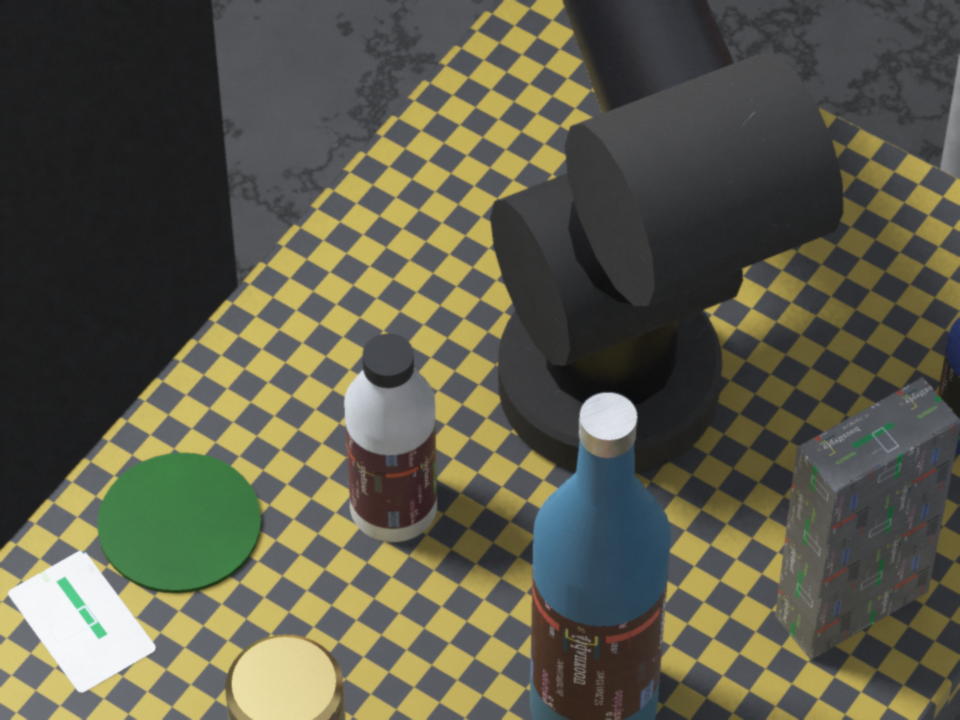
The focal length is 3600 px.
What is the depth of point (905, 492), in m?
2.060
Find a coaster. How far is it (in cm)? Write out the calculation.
Position in the image: (179, 522)
Endpoints: (98, 529), (260, 516)
Size in the image = √((260 − 98)² + (529 − 516)²) = 163 px
Physical size ≈ 9.9 cm
Depth = focal length × physical size ÷ size in the image = 3600 × 9.9 ÷ 163 = 218.7 cm
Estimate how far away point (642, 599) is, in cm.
198.7
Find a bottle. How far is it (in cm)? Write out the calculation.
Position in the image: (391, 443)
Endpoints: (346, 439), (435, 435)
Size in the image = √((435 − 346)² + (439 − 435)²) = 89 px
Physical size ≈ 5.3 cm
Depth = focal length × physical size ÷ size in the image = 3600 × 5.3 ÷ 89 = 214.4 cm
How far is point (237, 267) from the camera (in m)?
3.360
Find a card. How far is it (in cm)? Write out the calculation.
Position in the image: (81, 621)
Endpoints: (46, 647), (116, 596)
Size in the image = √((116 − 46)² + (647 − 596)²) = 87 px
Physical size ≈ 5.3 cm
Depth = focal length × physical size ÷ size in the image = 3600 × 5.3 ÷ 87 = 219.3 cm
